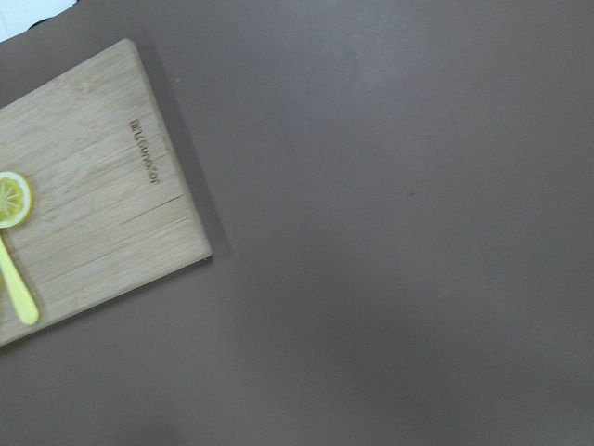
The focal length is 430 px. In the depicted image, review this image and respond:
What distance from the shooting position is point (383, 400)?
39.4 cm

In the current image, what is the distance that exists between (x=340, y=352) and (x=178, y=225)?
19.8 cm

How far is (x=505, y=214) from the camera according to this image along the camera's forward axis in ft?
1.24

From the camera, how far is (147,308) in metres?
0.45

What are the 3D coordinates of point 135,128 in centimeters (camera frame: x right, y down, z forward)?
(-16.4, -9.4, 43.5)

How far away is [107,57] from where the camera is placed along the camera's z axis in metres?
0.44

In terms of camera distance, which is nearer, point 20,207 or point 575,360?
point 575,360

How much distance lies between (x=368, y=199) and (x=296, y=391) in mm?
196

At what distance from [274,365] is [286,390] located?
2.6 centimetres

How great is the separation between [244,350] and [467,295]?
21.7 cm

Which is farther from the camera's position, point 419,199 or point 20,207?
point 20,207

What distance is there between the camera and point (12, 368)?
0.48 meters

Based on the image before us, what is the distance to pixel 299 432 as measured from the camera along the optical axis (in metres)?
0.41

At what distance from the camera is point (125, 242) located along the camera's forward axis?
1.422 ft

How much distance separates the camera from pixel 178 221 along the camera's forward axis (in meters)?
0.42

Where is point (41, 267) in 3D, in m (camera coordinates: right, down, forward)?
(-0.271, 0.048, 0.452)

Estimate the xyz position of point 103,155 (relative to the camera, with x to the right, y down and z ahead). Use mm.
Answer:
(-200, -68, 441)

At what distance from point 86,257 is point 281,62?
280mm

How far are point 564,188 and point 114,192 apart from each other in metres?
0.42

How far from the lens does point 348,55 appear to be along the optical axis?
40.9cm

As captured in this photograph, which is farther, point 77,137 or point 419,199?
point 77,137
